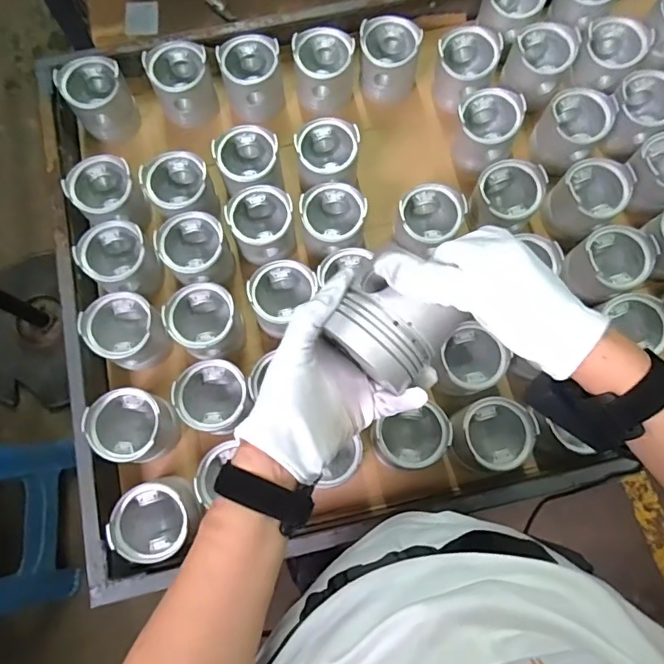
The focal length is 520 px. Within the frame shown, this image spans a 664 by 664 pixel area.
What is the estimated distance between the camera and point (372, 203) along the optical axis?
756 mm

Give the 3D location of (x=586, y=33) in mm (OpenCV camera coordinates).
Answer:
(346, -405, 702)

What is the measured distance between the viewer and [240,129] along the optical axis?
688mm

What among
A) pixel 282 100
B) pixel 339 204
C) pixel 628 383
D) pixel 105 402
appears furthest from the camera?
pixel 282 100

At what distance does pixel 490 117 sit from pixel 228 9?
966 mm

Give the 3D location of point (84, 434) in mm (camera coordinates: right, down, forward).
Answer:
(-284, 117, 593)

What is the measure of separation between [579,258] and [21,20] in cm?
180.9

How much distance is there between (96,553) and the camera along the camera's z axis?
1.919 feet

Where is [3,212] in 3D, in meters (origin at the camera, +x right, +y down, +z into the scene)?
(-0.913, -0.331, 1.437)

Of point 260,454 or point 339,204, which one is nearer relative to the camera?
point 260,454

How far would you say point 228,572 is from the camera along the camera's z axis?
32.2 cm

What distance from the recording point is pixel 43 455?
1.118 meters

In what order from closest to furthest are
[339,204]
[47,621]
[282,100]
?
[339,204] < [282,100] < [47,621]

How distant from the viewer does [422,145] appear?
78.3cm

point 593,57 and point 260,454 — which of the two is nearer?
point 260,454

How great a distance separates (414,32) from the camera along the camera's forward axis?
72.9 cm

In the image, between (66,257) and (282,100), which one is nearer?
(66,257)

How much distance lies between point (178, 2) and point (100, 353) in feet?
3.875

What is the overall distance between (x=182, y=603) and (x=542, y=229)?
0.651m

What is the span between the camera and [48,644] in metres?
1.200

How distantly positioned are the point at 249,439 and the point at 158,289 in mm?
437

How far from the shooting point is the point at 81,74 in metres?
0.731

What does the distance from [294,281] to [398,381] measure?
343mm
